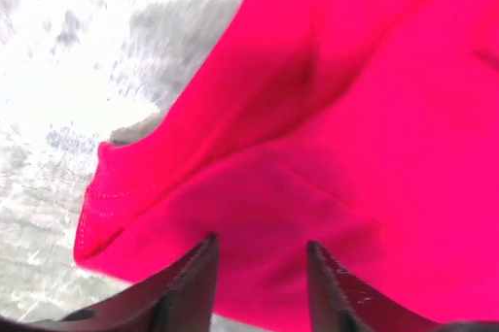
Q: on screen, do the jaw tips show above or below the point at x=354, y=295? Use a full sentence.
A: In the picture, the jaw tips are above the point at x=354, y=295.
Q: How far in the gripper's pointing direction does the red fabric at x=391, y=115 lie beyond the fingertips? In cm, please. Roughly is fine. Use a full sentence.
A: The red fabric at x=391, y=115 lies ahead of the gripper tips, along the gripper axis, by 4 centimeters.
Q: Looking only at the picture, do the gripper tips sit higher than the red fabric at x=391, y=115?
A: No.
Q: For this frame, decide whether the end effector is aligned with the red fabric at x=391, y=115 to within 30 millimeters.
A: No
